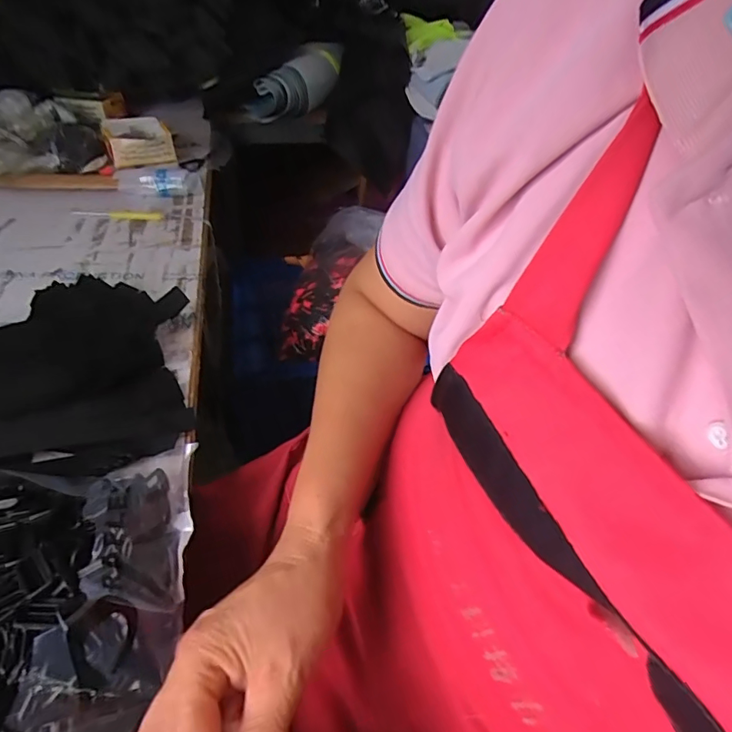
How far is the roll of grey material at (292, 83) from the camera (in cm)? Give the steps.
Opposite edges: (245, 116), (341, 46)
Physical size: about 26.5 cm
Apparent size = sqrt((341 - 245)^2 + (116 - 46)^2) = 119 px
Focal length: about 500 px
Depth = focal length * physical size / apparent size = 500 * 26.5 / 119 = 111.3 cm
